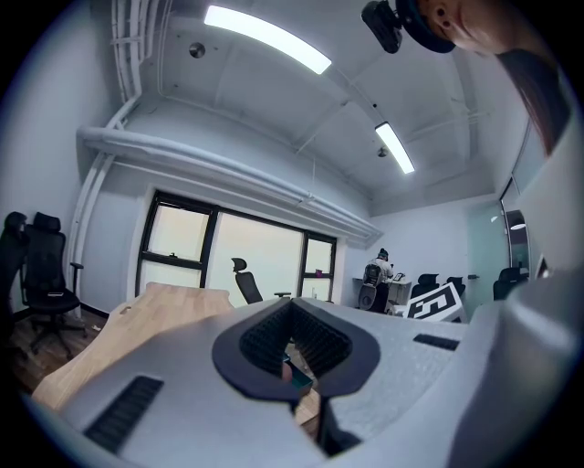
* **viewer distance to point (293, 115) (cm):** 174
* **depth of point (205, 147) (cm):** 142
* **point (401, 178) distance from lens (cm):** 270
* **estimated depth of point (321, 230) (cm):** 267
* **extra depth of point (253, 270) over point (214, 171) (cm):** 79
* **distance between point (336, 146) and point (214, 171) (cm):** 212
